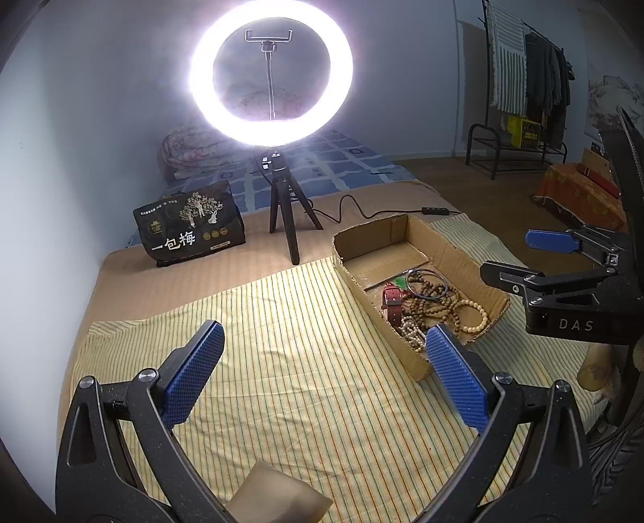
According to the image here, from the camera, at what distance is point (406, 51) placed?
4.205 ft

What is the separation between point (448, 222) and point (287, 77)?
0.445 metres

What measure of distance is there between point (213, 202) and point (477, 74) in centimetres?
237.3

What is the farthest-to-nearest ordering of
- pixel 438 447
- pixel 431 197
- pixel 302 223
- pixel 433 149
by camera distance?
1. pixel 433 149
2. pixel 431 197
3. pixel 302 223
4. pixel 438 447

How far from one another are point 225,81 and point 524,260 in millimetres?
1235

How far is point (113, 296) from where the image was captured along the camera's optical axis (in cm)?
41.5

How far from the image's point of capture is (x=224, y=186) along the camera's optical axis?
46.0 centimetres

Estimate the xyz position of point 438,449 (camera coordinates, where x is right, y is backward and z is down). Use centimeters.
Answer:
(12.9, -18.8, 21.8)

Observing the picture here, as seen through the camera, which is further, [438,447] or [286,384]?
[286,384]

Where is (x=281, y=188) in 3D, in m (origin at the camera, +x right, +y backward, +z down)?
(-0.075, -0.432, -0.117)

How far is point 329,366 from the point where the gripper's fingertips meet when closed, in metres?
0.197

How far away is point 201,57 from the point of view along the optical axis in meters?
0.263

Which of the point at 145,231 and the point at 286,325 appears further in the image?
the point at 145,231

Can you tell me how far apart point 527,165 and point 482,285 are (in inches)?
99.76

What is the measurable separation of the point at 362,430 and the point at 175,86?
5.258ft

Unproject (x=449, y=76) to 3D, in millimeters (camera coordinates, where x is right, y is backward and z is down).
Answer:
(1033, -1439, -1450)

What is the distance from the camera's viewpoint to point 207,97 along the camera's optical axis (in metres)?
0.315

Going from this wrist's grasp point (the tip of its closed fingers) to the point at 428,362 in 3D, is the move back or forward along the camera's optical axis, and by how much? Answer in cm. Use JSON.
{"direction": "forward", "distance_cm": 9.3}

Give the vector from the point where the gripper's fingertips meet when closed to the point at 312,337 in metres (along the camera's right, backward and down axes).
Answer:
(-0.015, -0.202, 0.081)

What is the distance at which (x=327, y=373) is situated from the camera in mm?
286

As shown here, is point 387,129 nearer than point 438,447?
No

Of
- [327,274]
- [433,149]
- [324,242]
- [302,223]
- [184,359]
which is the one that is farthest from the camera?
[433,149]

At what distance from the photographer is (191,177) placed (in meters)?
1.031

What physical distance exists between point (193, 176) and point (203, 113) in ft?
2.710

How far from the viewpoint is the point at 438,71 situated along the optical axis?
1.407 meters

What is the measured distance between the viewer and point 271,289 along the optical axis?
0.410 metres

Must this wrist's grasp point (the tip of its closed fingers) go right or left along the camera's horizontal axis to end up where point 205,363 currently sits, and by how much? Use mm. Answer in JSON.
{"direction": "left", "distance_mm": 49}
